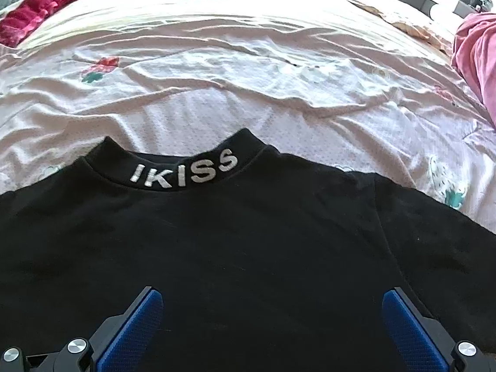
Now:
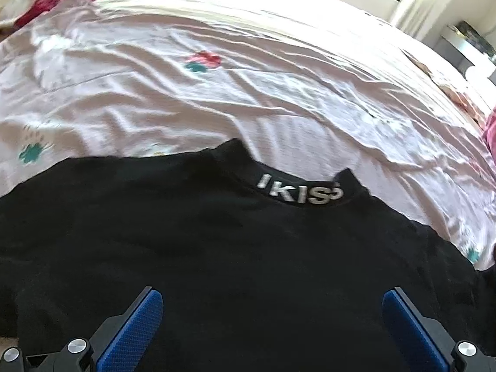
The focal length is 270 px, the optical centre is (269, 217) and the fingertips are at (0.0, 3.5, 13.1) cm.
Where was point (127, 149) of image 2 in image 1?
[25, 180]
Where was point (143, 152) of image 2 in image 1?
[36, 179]
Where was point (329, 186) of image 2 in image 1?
[214, 156]
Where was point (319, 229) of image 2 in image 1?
[210, 210]
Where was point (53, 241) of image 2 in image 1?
out of view
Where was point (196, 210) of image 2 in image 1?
[71, 223]
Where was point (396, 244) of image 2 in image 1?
[324, 206]
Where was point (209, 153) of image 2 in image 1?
[81, 162]
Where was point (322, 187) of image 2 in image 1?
[203, 159]
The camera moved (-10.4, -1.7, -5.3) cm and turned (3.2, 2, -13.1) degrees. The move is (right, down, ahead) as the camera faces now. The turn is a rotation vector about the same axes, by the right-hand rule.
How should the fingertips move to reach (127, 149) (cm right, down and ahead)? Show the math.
Same point in image 1: (25, 180)
Lens distortion: too large to triangulate
Estimated depth: about 23.7 cm
Right of the camera: about -14.2 cm
Down from the camera: about -6.8 cm
From the fingertips = (right, down, depth) - fingertips = (-14.2, -6.8, 23.7) - (0.0, 3.5, 13.1) = (-14.2, -10.3, 10.6) cm
Would closing now pinch that exact spot? no
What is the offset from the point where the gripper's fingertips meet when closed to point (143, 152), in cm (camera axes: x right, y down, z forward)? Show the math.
Same point in image 1: (36, 179)
Lens distortion: too large to triangulate
Estimated depth: about 24.2 cm
Right of the camera: about -12.5 cm
Down from the camera: about -6.5 cm
From the fingertips = (right, down, depth) - fingertips = (-12.5, -6.5, 24.2) - (0.0, 3.5, 13.1) = (-12.5, -10.0, 11.1) cm
Would closing now pinch that exact spot? no
